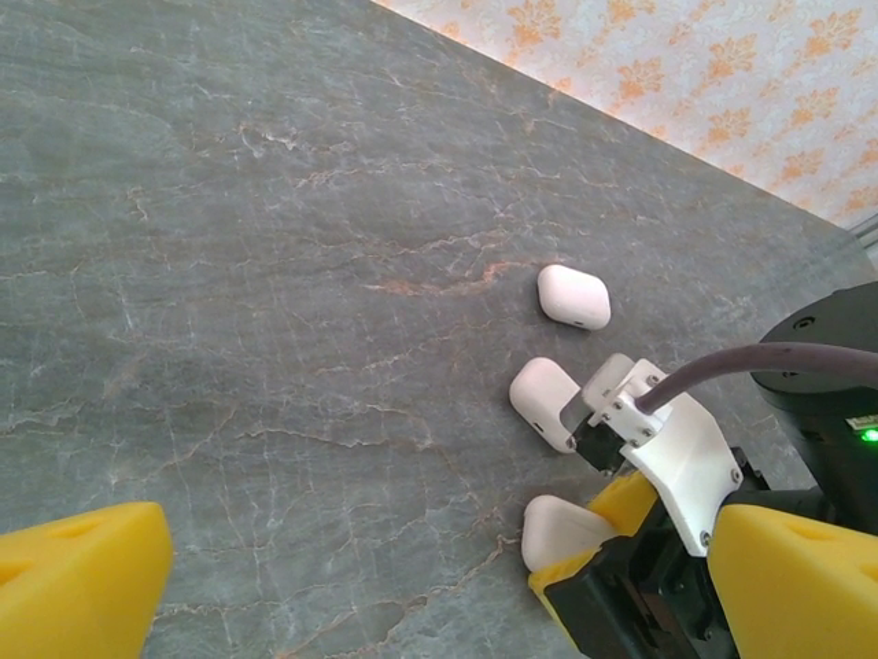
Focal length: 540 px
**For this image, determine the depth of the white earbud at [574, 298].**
~15.4 inches

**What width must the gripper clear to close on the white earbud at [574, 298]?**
~1.6 inches

